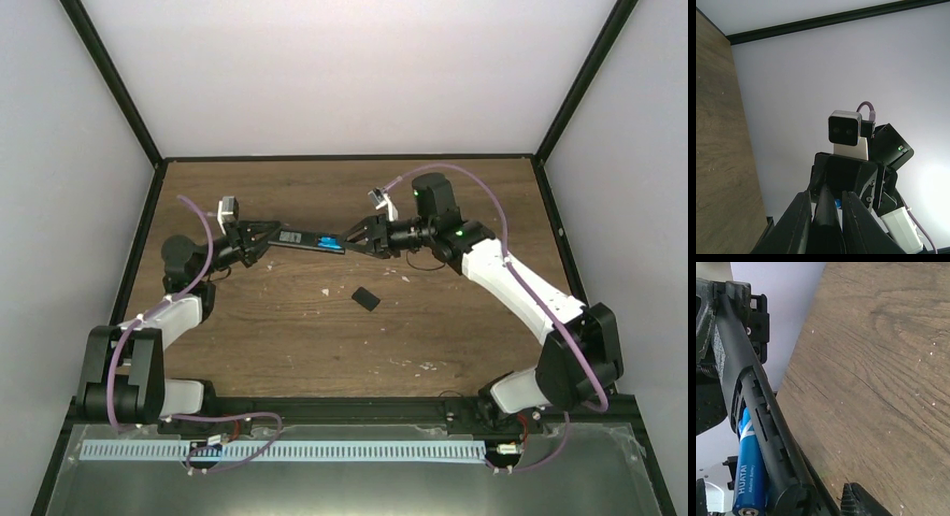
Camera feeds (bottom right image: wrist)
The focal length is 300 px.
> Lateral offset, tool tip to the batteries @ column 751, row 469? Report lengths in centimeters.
1 cm to the left to line up with the batteries @ column 751, row 469.
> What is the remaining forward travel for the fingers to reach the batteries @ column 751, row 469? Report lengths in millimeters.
7 mm along the approach axis.
